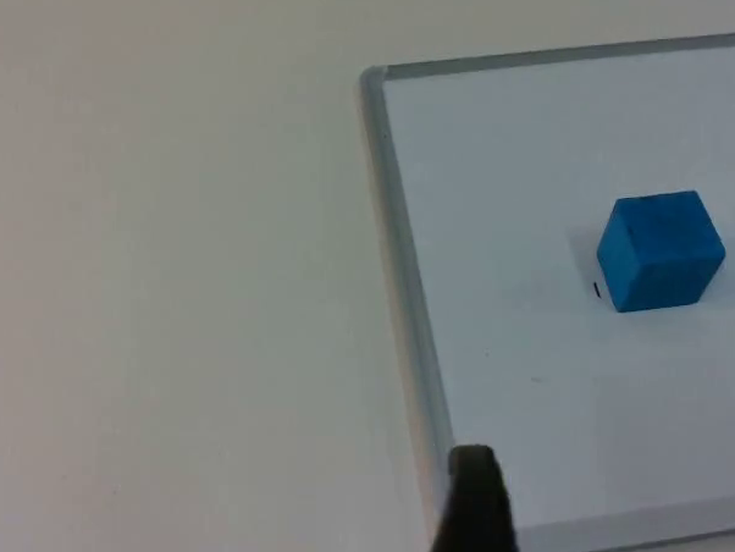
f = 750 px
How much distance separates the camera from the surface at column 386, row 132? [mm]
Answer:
554
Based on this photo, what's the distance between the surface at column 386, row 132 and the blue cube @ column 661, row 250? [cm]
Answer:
22.5
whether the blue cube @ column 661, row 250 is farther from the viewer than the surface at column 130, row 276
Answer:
no
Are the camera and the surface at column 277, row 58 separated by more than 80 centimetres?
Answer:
no
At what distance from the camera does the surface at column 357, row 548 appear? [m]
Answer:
0.367
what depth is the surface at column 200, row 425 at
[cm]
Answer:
40.9
